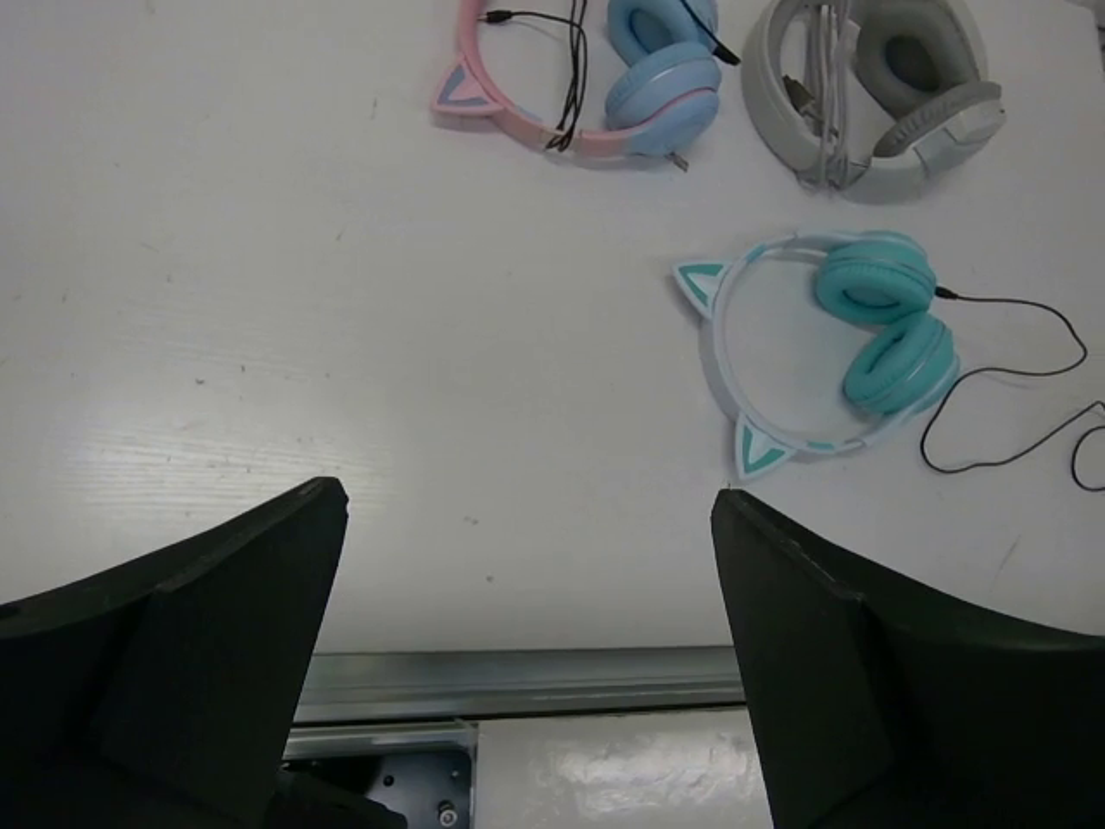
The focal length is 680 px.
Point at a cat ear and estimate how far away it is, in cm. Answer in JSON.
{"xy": [696, 277], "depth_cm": 51.4}
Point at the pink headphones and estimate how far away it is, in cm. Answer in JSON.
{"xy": [662, 104], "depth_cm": 48.2}
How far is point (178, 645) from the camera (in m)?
0.085
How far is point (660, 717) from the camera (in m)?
0.460
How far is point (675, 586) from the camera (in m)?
0.486
